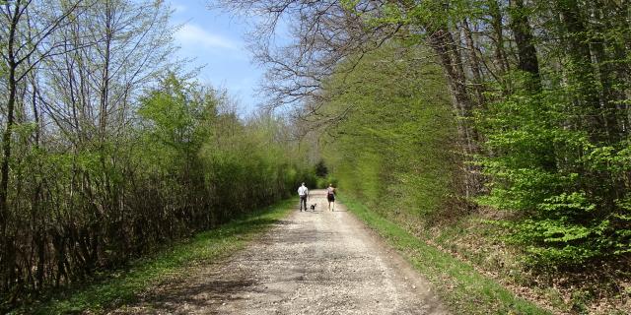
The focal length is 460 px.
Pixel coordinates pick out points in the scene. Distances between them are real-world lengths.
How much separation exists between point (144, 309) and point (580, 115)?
7.64 metres

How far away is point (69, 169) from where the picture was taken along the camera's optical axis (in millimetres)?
9133

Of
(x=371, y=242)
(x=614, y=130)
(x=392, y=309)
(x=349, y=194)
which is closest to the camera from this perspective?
(x=392, y=309)

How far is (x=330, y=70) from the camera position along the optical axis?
43.9 feet

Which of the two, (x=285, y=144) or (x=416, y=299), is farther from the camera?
(x=285, y=144)

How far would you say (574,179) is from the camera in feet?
25.6

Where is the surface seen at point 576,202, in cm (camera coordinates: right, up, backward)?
(421, -72, -736)

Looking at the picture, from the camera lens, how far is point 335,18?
11.9 meters

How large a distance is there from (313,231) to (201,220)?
16.4ft

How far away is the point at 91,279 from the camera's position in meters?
9.31

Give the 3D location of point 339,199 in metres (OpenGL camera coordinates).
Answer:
(2.14, -3.72, -40.38)

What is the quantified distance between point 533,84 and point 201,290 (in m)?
6.93

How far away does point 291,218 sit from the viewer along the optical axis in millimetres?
22406

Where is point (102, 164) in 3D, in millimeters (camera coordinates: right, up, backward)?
(-4805, -166, -10250)

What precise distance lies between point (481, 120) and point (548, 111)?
1710 millimetres

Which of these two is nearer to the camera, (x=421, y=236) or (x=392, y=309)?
(x=392, y=309)

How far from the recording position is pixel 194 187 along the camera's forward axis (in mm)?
17500

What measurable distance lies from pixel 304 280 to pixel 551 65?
7044mm

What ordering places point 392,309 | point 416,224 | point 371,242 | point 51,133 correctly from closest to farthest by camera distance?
point 392,309, point 51,133, point 371,242, point 416,224

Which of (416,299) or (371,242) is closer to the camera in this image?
(416,299)

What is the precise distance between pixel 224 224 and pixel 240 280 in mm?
12836

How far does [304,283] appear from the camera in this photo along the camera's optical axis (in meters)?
7.88

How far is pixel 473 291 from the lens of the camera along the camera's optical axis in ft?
22.7
